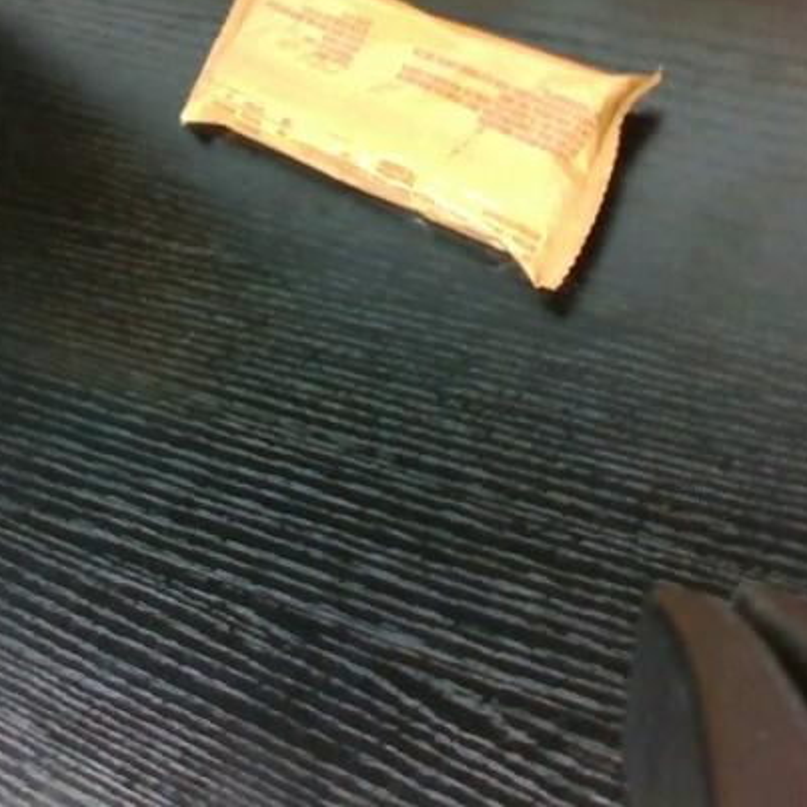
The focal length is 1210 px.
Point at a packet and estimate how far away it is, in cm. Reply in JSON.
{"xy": [489, 135], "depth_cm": 33.9}
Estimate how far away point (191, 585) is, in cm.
35.1
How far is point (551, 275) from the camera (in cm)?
33.1
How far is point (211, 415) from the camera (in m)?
0.361
